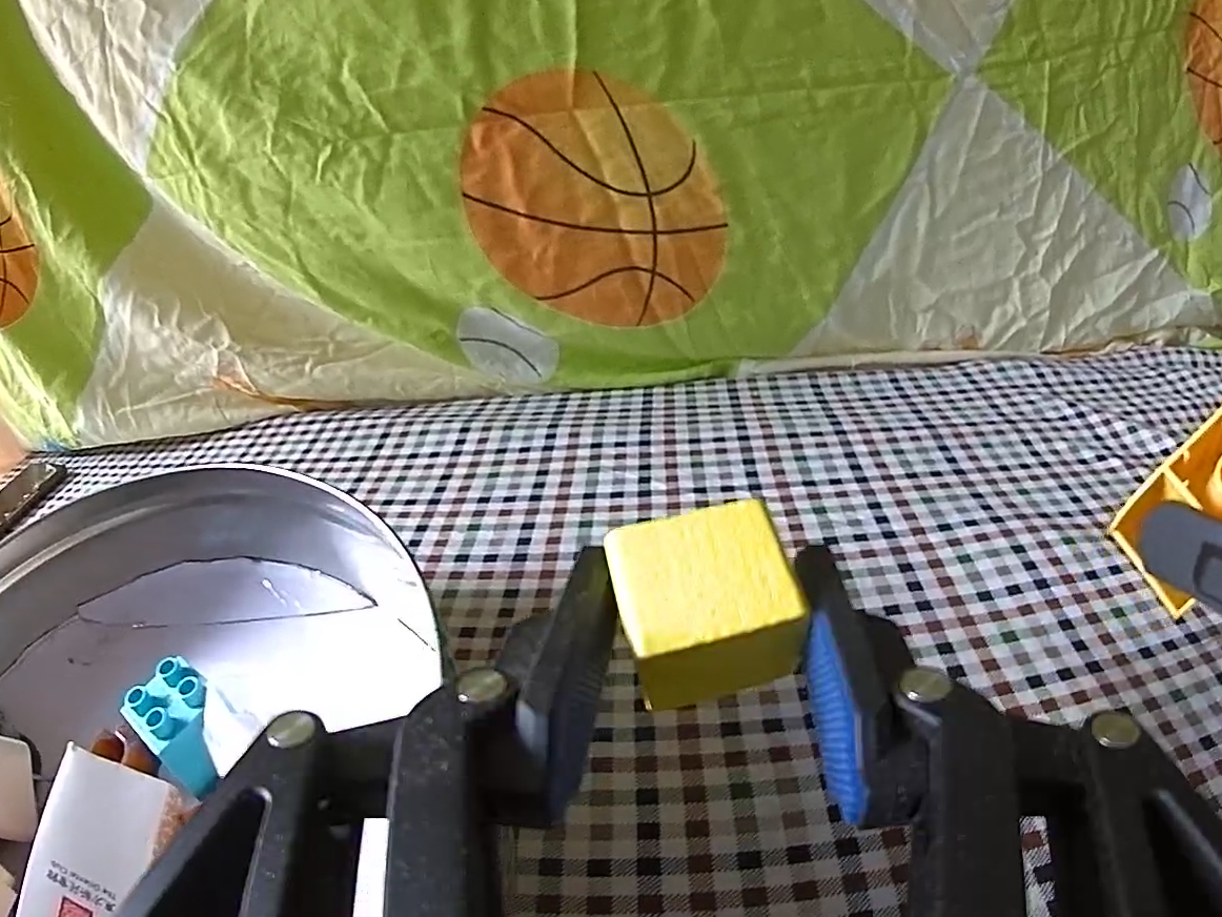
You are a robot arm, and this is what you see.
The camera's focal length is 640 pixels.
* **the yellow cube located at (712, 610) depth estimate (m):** 0.097
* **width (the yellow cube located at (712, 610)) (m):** 0.028
